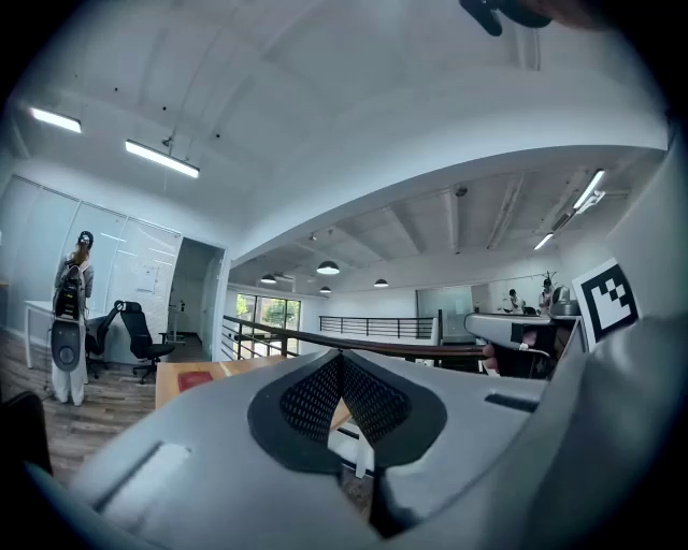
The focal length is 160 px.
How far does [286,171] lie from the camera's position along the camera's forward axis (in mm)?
2457

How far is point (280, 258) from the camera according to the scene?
6.369 metres

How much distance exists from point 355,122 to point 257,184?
7.422ft

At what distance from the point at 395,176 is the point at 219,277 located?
3.347m

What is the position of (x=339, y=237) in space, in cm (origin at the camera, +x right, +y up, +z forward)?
(-4.2, 107.4, 505.6)

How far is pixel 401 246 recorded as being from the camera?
566.3 centimetres

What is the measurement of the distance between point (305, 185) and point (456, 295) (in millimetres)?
6969

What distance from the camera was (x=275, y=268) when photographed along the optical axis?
6.711m

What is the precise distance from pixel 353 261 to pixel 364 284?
4.196 ft

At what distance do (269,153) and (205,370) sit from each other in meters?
3.096

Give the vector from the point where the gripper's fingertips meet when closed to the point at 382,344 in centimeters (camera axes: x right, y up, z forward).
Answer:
(26.9, -43.0, 89.7)

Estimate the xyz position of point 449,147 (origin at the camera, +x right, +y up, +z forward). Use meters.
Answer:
(0.824, 0.937, 0.903)

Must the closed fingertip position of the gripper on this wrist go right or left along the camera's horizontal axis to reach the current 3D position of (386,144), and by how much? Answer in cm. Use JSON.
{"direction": "right", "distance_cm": 43.3}

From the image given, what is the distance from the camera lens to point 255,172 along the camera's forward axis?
102.64 inches

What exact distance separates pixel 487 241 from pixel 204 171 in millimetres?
8499

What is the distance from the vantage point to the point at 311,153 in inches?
83.84

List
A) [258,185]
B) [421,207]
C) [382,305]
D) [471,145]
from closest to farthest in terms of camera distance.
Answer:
[471,145] → [258,185] → [421,207] → [382,305]

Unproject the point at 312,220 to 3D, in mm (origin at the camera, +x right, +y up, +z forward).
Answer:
(-301, 547, 1676)

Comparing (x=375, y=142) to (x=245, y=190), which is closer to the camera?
(x=375, y=142)

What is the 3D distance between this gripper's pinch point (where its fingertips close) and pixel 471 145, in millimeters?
1526

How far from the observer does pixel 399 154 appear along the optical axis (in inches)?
46.14

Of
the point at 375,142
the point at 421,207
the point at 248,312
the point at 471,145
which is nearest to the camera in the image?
the point at 471,145

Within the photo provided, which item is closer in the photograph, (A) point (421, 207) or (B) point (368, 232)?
(A) point (421, 207)

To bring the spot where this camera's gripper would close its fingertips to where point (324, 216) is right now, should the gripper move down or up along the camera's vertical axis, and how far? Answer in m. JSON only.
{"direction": "up", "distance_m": 0.616}

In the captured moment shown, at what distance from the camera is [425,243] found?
541.5 cm

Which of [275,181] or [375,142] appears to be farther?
[275,181]

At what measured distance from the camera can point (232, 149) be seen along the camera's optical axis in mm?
2053
